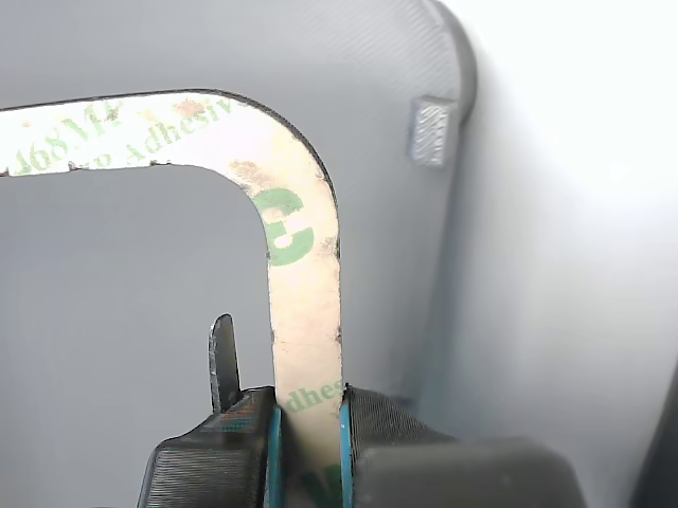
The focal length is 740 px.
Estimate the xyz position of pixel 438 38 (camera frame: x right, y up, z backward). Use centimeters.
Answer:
(1.9, 5.0, -14.9)

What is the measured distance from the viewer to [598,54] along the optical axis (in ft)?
0.62

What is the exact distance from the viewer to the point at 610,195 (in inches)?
7.87

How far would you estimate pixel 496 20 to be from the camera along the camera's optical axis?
0.19 m

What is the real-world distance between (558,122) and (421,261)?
6.7 centimetres

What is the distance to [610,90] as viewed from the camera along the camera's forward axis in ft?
0.63

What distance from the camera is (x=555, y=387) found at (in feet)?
0.72

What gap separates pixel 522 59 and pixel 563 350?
0.292 ft

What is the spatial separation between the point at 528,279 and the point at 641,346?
43 mm

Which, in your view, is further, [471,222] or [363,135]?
[471,222]

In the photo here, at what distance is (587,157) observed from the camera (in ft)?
0.65

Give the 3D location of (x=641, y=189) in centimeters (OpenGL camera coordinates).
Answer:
(8.5, 2.4, -19.7)

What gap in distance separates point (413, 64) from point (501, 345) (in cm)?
10.2

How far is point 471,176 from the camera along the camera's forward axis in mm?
209

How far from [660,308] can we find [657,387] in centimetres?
2.7

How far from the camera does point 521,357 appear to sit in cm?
22.1

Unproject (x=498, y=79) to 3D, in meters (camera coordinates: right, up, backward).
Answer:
(0.042, 0.055, -0.199)

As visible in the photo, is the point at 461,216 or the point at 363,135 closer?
the point at 363,135

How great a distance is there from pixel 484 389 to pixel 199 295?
0.317 feet

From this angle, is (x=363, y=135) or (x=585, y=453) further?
(x=585, y=453)

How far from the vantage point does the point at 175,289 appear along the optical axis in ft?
0.61
